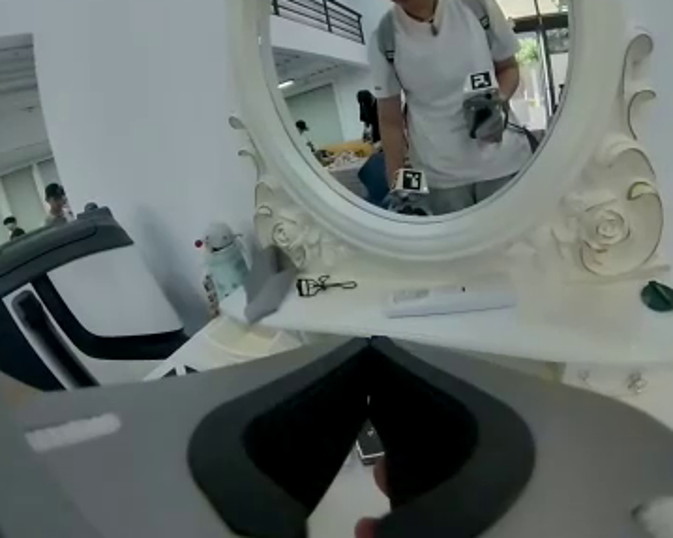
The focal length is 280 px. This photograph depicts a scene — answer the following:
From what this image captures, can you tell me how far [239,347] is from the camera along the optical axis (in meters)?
0.54

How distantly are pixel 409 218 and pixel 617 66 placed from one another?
346 mm

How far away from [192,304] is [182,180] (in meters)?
0.53

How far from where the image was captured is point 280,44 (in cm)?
280.6

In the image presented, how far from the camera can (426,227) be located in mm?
398

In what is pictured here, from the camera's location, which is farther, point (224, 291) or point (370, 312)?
point (224, 291)

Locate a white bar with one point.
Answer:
[448, 300]

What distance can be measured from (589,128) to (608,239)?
0.452 ft

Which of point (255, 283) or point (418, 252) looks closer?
point (418, 252)

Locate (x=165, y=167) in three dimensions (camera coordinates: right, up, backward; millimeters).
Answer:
(-448, 240, -655)

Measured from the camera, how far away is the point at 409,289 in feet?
1.36

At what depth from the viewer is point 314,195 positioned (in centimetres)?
44.1

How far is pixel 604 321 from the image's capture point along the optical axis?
25.9 centimetres

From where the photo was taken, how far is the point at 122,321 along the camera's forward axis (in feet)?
2.10

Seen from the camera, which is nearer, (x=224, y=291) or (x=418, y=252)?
(x=418, y=252)

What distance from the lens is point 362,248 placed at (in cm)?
44.9

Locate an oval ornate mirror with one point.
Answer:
[420,34]

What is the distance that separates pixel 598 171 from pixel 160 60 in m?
0.82

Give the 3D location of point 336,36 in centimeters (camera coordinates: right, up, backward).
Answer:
(-9.1, 338.2, -329.9)
